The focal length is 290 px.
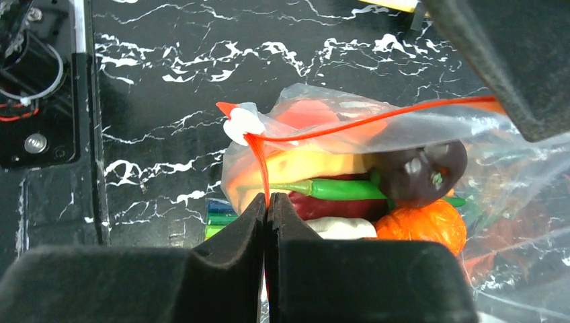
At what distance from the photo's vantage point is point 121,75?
0.32m

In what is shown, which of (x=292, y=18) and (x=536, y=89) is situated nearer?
(x=536, y=89)

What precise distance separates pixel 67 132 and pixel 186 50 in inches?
6.08

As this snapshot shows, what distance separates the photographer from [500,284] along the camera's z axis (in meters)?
0.33

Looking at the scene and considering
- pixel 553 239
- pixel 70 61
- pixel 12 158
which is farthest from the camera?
pixel 553 239

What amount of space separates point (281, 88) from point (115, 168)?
20.1 centimetres

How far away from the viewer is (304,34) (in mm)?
365

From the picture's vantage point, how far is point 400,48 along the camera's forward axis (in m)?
0.38

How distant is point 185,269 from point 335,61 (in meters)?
0.36

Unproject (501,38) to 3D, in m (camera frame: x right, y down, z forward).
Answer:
(0.047, -0.028, 0.063)

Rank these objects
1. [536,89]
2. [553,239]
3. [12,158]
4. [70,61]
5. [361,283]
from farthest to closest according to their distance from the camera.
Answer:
[553,239] > [70,61] > [12,158] > [536,89] > [361,283]

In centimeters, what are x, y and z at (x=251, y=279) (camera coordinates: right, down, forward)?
(-1.0, 3.5, 8.8)

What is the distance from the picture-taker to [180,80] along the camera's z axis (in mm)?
332

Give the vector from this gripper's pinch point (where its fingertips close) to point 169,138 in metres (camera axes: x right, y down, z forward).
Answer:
(-0.118, -0.046, 0.167)

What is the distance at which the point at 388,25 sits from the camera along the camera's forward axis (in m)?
0.39

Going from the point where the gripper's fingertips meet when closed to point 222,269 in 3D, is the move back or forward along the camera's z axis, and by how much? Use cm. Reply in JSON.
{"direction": "back", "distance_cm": 10.2}

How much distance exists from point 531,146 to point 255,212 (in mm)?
424

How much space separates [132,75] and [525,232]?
0.50 meters

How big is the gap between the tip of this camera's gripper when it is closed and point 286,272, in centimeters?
11.0

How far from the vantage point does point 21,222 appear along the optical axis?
0.28 m

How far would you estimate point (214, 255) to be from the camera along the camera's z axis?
72 millimetres

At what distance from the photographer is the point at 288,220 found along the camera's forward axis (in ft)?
0.33

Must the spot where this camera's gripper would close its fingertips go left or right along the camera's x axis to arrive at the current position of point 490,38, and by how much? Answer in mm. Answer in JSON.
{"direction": "right", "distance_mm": 53}

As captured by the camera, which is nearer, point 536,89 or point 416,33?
point 536,89

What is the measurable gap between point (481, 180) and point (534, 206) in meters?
0.07

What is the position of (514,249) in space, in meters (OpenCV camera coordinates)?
(0.271, 0.100, 0.340)

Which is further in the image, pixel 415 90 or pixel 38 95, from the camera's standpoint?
pixel 415 90
